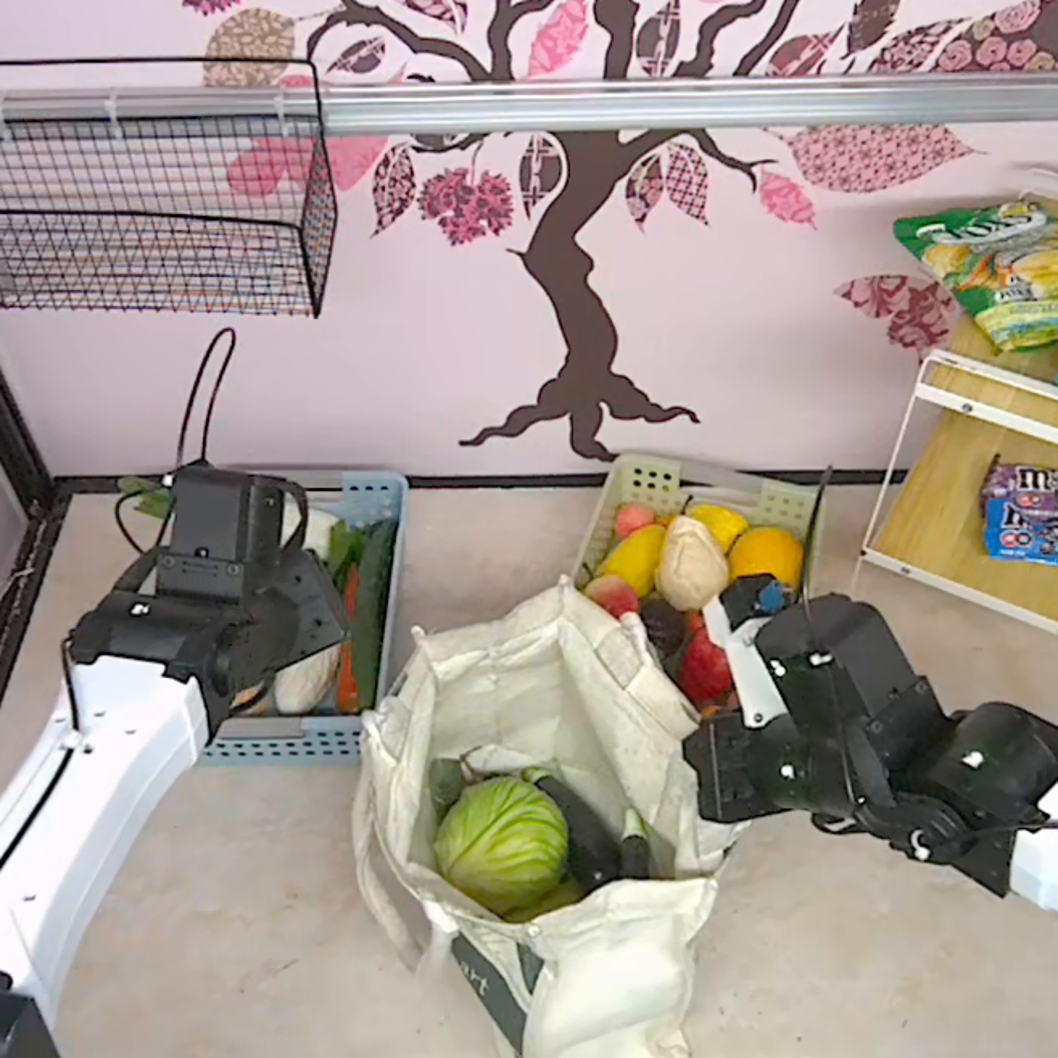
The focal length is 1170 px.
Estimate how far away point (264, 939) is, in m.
0.92
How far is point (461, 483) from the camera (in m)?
1.26
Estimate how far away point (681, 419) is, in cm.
123.2
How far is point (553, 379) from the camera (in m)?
1.19
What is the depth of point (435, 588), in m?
1.15
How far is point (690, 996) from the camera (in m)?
0.77
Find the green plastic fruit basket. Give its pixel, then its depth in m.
(756, 495), 1.128 m
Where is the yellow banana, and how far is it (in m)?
(633, 561), 1.096 m
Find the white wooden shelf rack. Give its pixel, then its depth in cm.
(1008, 483), 98.3 cm
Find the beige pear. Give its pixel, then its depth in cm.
(691, 566), 104.9 cm
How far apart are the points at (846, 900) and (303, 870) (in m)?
0.44
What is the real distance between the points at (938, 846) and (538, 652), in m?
0.36
